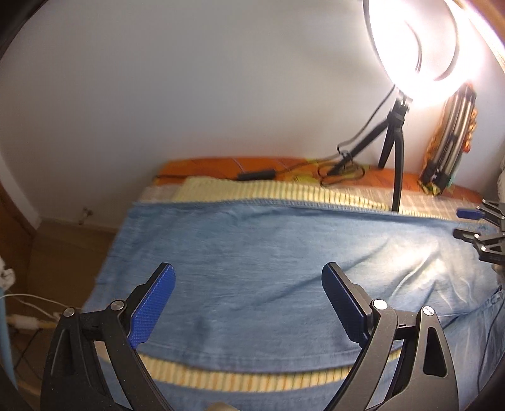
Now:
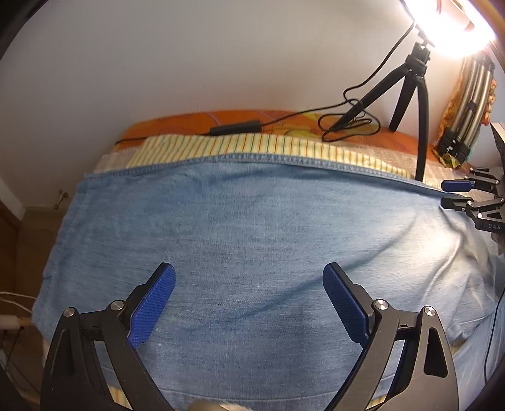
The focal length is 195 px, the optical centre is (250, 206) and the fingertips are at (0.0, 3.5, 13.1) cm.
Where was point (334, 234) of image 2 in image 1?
[324, 252]
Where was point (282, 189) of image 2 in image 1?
[291, 223]
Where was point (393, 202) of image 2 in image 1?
[370, 229]
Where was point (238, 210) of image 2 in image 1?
[263, 237]
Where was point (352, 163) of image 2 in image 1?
[340, 203]
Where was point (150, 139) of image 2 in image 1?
[189, 179]
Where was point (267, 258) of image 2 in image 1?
[281, 267]
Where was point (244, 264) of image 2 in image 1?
[267, 271]
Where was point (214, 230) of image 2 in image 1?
[248, 250]
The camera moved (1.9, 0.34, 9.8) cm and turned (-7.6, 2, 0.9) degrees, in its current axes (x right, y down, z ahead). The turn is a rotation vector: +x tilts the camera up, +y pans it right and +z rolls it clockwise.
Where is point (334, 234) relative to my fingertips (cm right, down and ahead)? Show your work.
Same point in image 1: (324, 252)
Lens distortion: too large to triangulate
Estimated depth: about 15.9 cm
Right of the camera: about 7.4 cm
Down from the camera: about 2.4 cm
Offset = (right, down, depth) - fingertips = (7.4, 2.4, 15.9) - (0.0, 3.5, 13.1) = (7.4, -1.1, 2.8) cm
Would closing now pinch that exact spot? no
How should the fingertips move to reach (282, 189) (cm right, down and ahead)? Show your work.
Same point in image 1: (291, 223)
Lens distortion: small
Corrected for the turn = (291, 223) rotated by (7.6, -2, -0.9) degrees = (284, 196)
Disparity in y = 196 - 189 = 7 px, too small to triangulate
Estimated depth: about 18.7 cm
Right of the camera = (x - centre x) * depth / focal length = (282 - 250) * 18.7 / 195 = 3.1 cm
Down from the camera = (y - centre y) * depth / focal length = (189 - 206) * 18.7 / 195 = -1.6 cm
Offset = (right, down, depth) - fingertips = (3.1, -1.6, 18.7) - (0.0, 3.5, 13.1) = (3.1, -5.1, 5.6) cm
Would closing now pinch that exact spot? no
